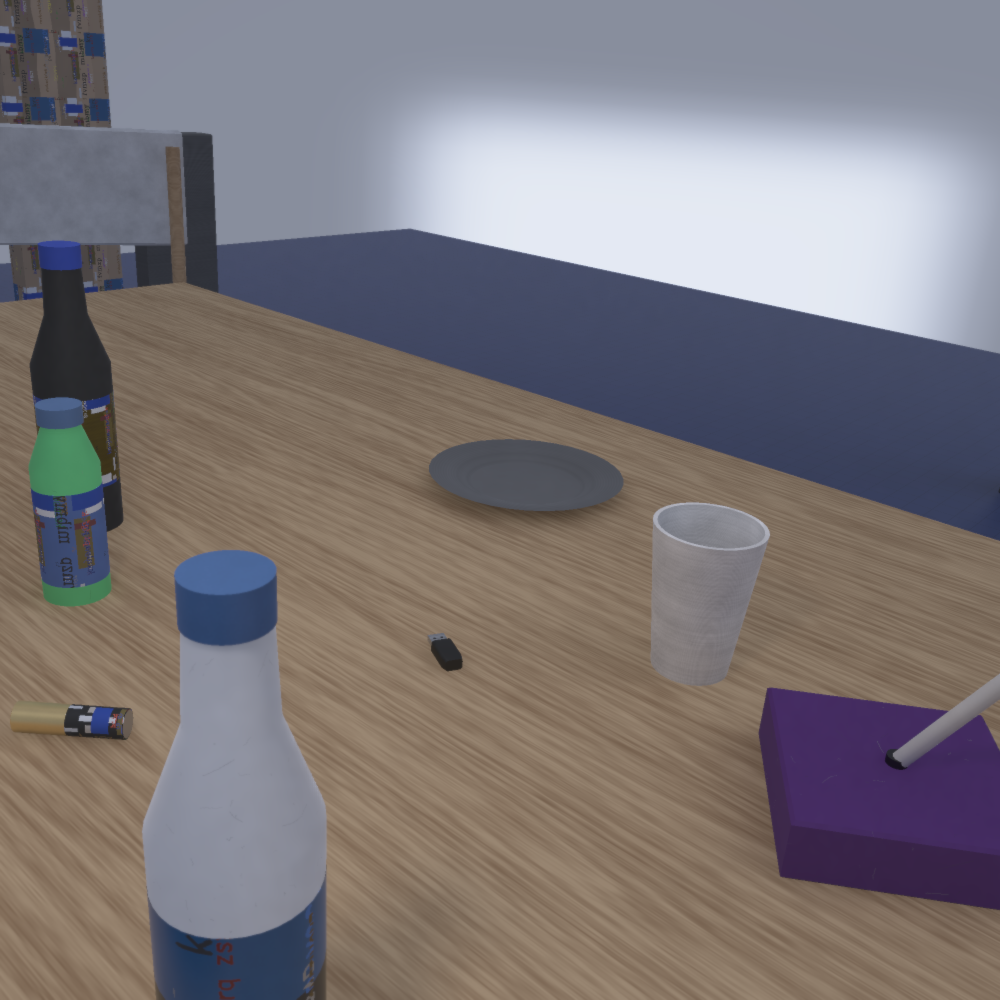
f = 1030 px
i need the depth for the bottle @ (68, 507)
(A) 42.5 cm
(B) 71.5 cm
(B) 71.5 cm
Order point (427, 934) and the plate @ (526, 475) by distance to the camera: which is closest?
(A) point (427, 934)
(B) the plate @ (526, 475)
(A) point (427, 934)
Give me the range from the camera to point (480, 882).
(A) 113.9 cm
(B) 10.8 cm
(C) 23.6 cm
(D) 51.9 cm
(D) 51.9 cm
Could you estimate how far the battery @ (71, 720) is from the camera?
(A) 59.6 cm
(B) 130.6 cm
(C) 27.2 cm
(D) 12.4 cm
(A) 59.6 cm
